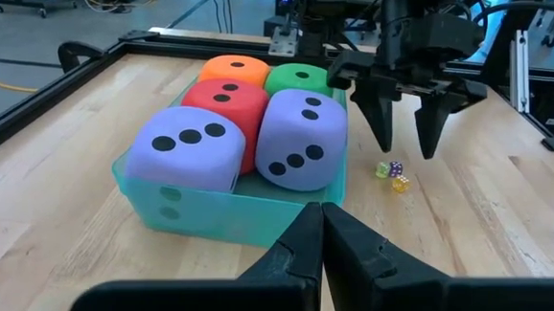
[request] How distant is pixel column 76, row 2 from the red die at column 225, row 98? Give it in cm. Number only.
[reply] 476.6
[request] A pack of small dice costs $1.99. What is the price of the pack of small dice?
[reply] The pack of small dice costs $1.99.
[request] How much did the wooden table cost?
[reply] Can't tell from the photo.
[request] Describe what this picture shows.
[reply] A wooden tabletop holds a teal bin of big colourful dice, with a few tiny dice beside it near a black robot gripper.
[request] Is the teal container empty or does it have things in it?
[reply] It has several large foam-looking dice in it.
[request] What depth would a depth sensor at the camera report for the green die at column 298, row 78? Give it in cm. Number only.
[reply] 37.1
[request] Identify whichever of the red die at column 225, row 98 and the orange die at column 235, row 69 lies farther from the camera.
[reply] orange die
